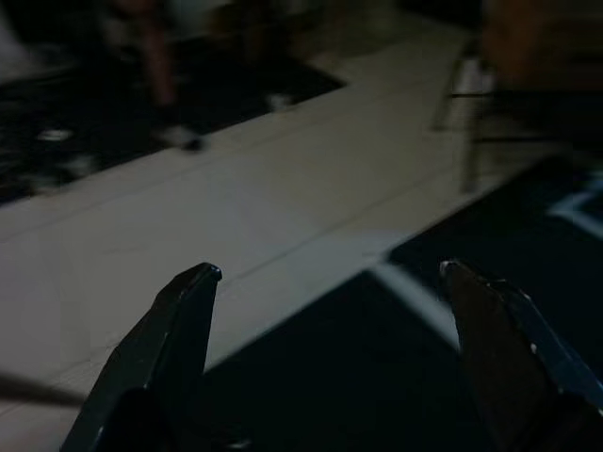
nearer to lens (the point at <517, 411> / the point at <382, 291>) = the point at <517, 411>
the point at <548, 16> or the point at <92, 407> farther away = the point at <548, 16>
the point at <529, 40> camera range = 941 mm
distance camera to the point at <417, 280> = 1041 mm
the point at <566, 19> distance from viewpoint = 886 mm
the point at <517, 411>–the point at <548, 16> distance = 1099 mm
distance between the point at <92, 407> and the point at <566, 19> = 1159 mm
